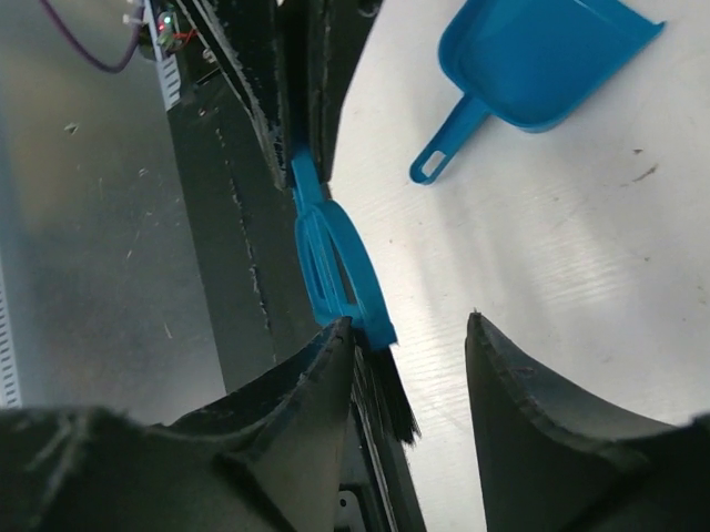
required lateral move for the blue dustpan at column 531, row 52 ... Right
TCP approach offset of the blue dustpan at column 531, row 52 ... 10.2 in
